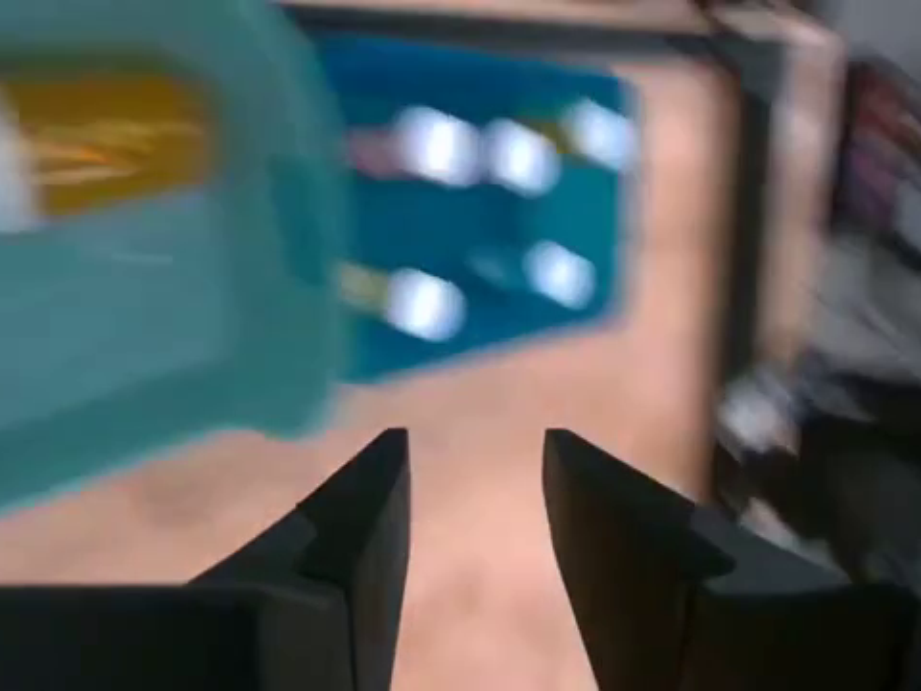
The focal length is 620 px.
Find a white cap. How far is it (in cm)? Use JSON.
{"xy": [522, 156], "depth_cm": 26.8}
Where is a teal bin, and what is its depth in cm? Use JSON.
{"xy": [23, 357], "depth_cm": 22.4}
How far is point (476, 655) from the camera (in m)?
0.432
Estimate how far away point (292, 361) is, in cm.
23.1
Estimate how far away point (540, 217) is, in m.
0.359
